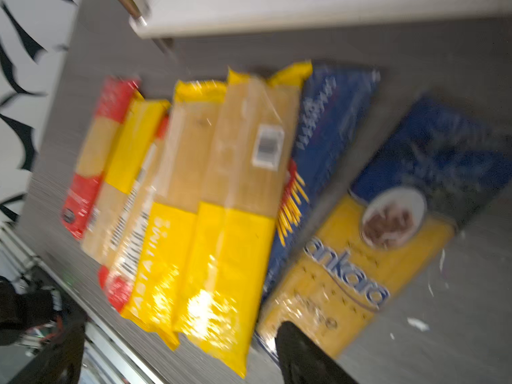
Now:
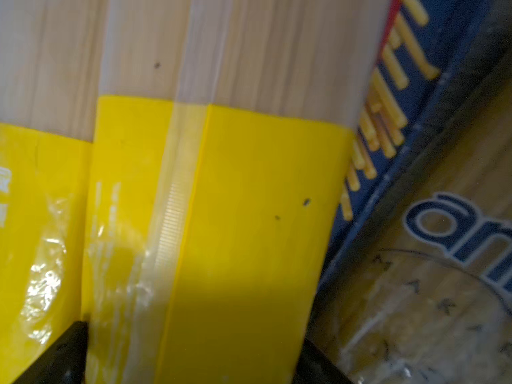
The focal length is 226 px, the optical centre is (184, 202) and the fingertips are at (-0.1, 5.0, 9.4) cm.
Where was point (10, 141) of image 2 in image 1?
[169, 211]
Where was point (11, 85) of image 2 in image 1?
[173, 195]
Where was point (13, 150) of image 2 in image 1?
[170, 214]
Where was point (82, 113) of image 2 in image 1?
[196, 206]
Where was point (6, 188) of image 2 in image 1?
[168, 226]
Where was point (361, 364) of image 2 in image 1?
[288, 297]
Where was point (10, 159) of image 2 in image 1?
[169, 217]
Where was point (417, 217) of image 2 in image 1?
[306, 246]
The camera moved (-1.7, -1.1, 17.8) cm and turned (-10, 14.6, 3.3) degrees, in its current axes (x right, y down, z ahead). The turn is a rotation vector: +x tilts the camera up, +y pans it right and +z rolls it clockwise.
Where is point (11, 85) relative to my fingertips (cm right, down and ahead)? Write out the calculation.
Match in image 1: (173, 195)
Lens distortion: small
Corrected for the turn = (173, 195) rotated by (10, -14.6, -3.3) degrees = (111, 156)
Parallax in x = 111 - 11 = 100 px
Pixels from centre = 111 - 184 = -73 px
Depth = (focal length * move right - pixels from centre * move ahead) / parallax = (226 * (-1.7) - (-73) * 17.8) / 100 = (-384.2 - (-1299.4)) / 100 = 915.2 / 100 = 9.2 cm
Right of the camera ~ -7.0 cm
Down from the camera ~ -4.5 cm
From the fingertips = (right, down, depth) - fingertips = (-7.0, -4.5, 9.2) - (-0.1, 5.0, 9.4) = (-6.9, -9.5, -0.2) cm
Would the fingertips close on that exact spot? no
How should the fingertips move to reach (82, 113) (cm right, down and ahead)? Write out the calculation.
Match in image 1: (196, 206)
Lens distortion: small
Corrected for the turn = (196, 206) rotated by (10, -14.6, -3.3) degrees = (136, 167)
Parallax in x = 136 - 82 = 54 px
Pixels from centre = 136 - 184 = -48 px
Depth = (focal length * move right - pixels from centre * move ahead) / parallax = (226 * (-1.7) - (-48) * 17.8) / 54 = (-384.2 - (-854.4)) / 54 = 470.2 / 54 = 8.7 cm
Right of the camera ~ -3.9 cm
Down from the camera ~ -3.2 cm
From the fingertips = (right, down, depth) - fingertips = (-3.9, -3.2, 8.7) - (-0.1, 5.0, 9.4) = (-3.8, -8.2, -0.7) cm
Would the fingertips close on that exact spot? no
